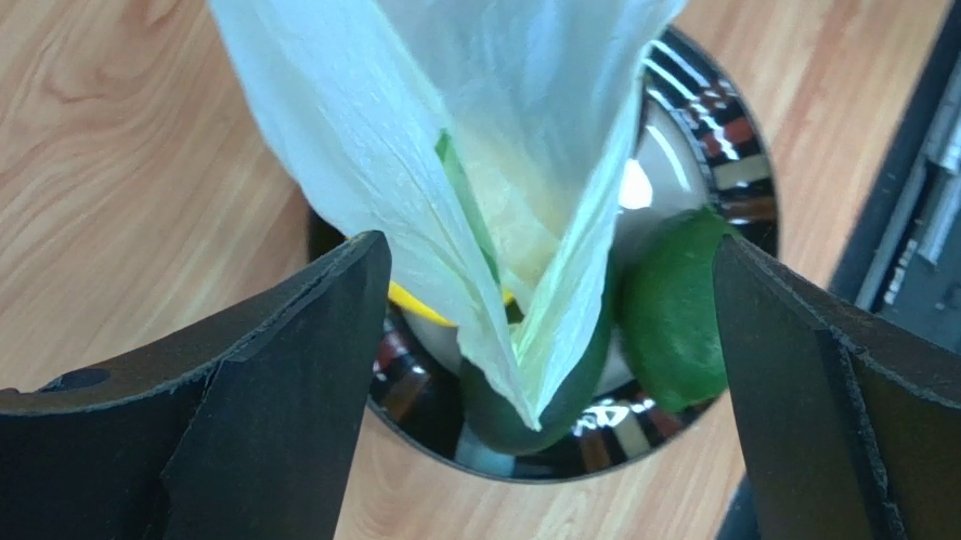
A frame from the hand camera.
Q: Sliding the plate at (700, 163) straight sideways out of the frame, which way is the longer trip, left or right?
A: left
Q: Suppose the plate at (700, 163) gets nudged to the left in the picture; would it end up more centred?
A: yes
